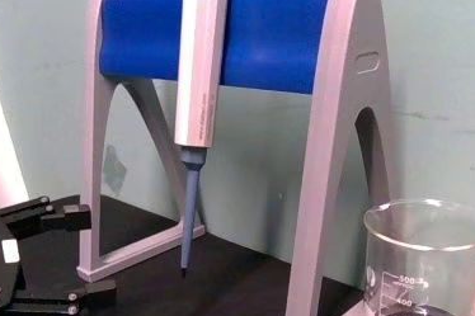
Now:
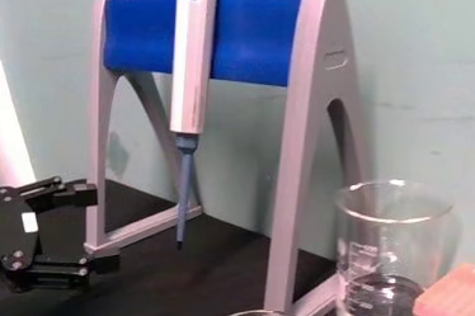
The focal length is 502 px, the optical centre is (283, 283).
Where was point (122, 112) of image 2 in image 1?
[119, 122]
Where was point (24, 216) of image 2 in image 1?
[4, 243]
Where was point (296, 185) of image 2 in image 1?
[321, 207]
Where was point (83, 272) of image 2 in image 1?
[72, 310]
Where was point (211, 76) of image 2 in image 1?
[221, 83]
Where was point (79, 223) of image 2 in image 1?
[70, 245]
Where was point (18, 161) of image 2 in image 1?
[8, 175]
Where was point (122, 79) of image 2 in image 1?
[120, 86]
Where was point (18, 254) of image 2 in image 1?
out of view
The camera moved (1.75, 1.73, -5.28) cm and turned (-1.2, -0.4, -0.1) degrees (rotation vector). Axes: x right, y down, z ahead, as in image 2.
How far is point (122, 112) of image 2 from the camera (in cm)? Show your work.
Match in image 1: (119, 122)
Lens distortion: small
Corrected for the turn = (119, 122) rotated by (1.2, 0.4, 0.1) degrees = (122, 110)
Shift in y = 110 - 112 = -2 px, too small to triangulate
Estimated depth: about 73.6 cm
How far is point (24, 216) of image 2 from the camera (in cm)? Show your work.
Match in image 1: (4, 243)
Lens distortion: small
Corrected for the turn = (4, 243) rotated by (1.2, 0.4, 0.1) degrees = (8, 232)
Shift in x = 8 - 24 = -16 px
Pixels from centre = 8 - 283 = -275 px
Depth = (focal length * move right - pixels from centre * move ahead) / shift = (502 * 1.75 - (-275) * (-5.28)) / (-16) = (878.5 - 1452) / (-16) = -573.5 / (-16) = 35.8 cm
